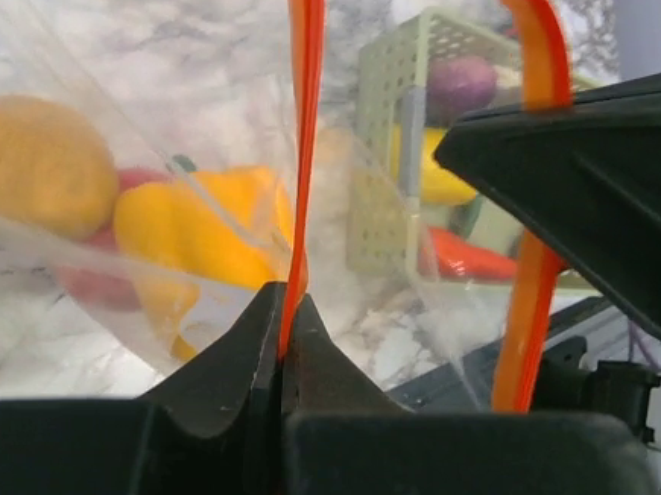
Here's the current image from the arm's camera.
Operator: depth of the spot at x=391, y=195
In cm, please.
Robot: The depth is 44.9 cm.
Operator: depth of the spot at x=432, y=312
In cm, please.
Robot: The depth is 56.2 cm.
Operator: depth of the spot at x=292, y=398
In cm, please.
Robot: The depth is 8.1 cm.
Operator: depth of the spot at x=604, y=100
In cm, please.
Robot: The depth is 15.1 cm.
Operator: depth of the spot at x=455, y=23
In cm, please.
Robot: The depth is 45.4 cm.
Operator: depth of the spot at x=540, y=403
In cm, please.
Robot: The depth is 63.0 cm.
